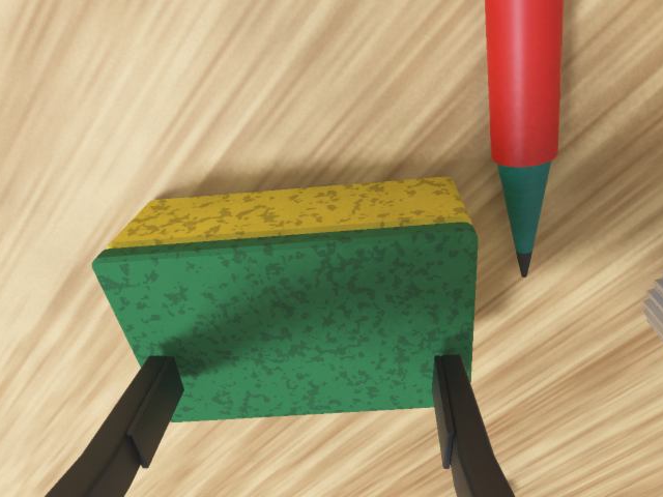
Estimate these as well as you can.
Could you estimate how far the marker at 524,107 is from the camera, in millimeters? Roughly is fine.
~100 millimetres
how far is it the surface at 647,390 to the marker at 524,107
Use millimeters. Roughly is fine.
~136 millimetres
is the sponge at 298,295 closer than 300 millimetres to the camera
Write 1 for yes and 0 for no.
1
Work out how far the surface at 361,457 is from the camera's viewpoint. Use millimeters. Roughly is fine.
~198 millimetres
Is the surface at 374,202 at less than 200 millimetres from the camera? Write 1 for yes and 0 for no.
1
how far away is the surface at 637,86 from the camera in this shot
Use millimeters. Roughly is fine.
~110 millimetres
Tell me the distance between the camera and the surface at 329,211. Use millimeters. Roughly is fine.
~115 millimetres
